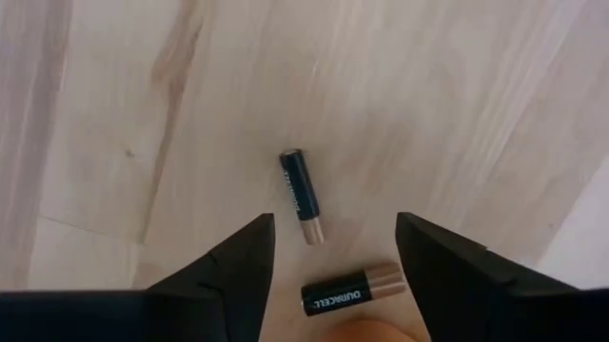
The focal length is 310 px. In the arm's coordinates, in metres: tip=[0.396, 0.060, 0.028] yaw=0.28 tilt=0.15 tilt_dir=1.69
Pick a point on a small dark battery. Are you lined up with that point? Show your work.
Small dark battery: at (290, 158)
Going straight down, the gripper lands at: (327, 197)
Gap right in the picture ≈ -0.016 m
Gap up in the picture ≈ 0.019 m
Picture right, in the arm's axes = (cos(yaw), sin(yaw)) = (cos(0.28), sin(0.28)) = (0.961, 0.276)
Picture up, in the arm's axes = (-sin(yaw), cos(yaw)) = (-0.276, 0.961)
Move = gap right * picture right + gap up * picture up = -0.016 * (0.961, 0.276) + 0.019 * (-0.276, 0.961) = (-0.021, 0.014) m
New position = tip + move = (0.396, 0.060) + (-0.021, 0.014) = (0.375, 0.074) m
Length of the move = sqrt((-0.021)^2 + 0.014^2) = 0.025 m
Lined up (within 0.02 m)? 0.025 >= 0.02, so no
